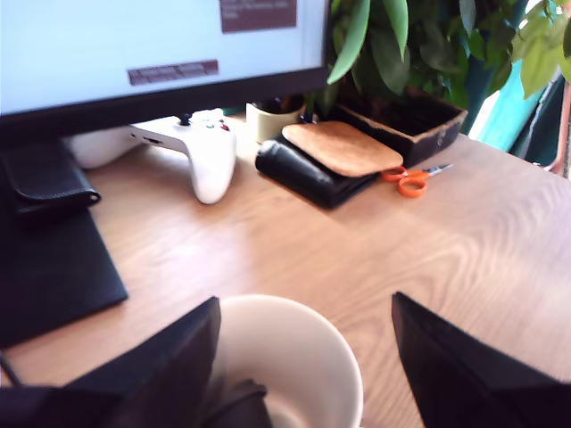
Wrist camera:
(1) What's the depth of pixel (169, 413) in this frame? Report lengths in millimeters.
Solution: 95 mm
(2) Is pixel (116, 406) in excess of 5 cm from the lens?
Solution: yes
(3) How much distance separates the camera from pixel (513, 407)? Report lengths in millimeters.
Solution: 69 mm
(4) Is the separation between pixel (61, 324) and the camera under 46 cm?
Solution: yes
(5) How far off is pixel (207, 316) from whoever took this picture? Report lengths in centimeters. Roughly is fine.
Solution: 12 cm
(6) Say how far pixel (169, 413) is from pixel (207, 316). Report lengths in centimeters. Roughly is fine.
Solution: 3 cm
